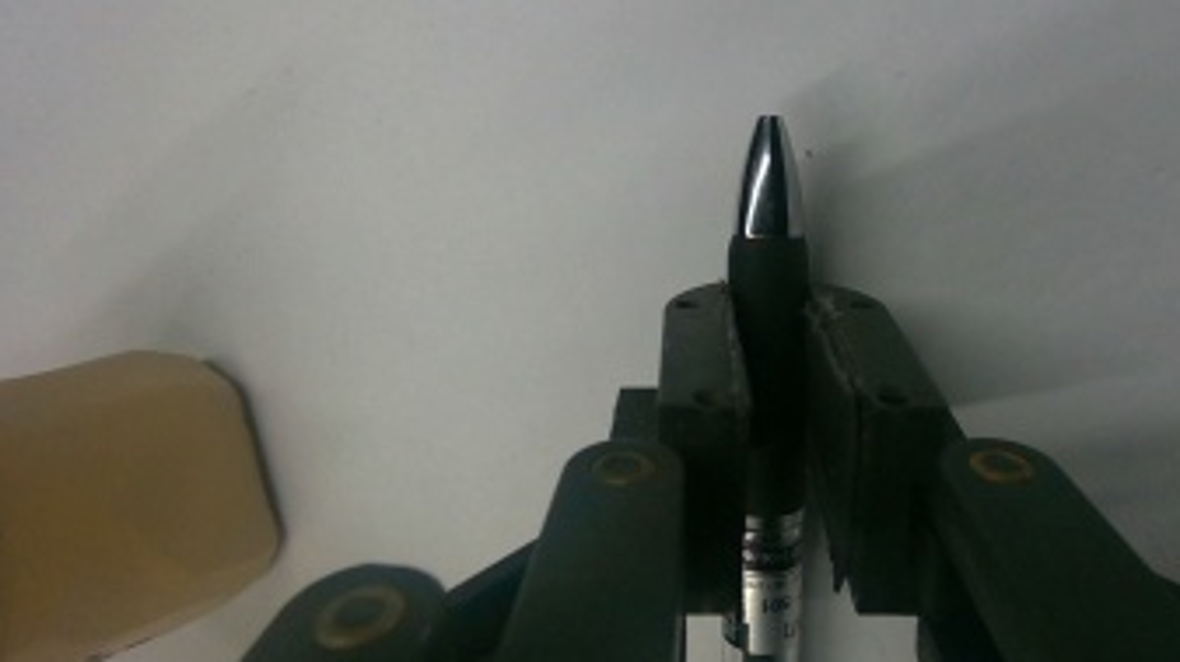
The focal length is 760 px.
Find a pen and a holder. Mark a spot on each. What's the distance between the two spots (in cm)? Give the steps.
Pen: pixel (768, 260), depth ≈ 9.1 cm
Holder: pixel (103, 516), depth ≈ 16.0 cm
Gap in the image plane ≈ 14.4 cm
Depth gap = 16.0 − 9.1 = 6.9 cm
Total distance = √(gap in the image plane² + depth gap²) = √(14.4² + 6.9²) = 16.0 cm
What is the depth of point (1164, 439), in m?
0.093
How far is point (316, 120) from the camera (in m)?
0.170
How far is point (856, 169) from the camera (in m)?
0.110
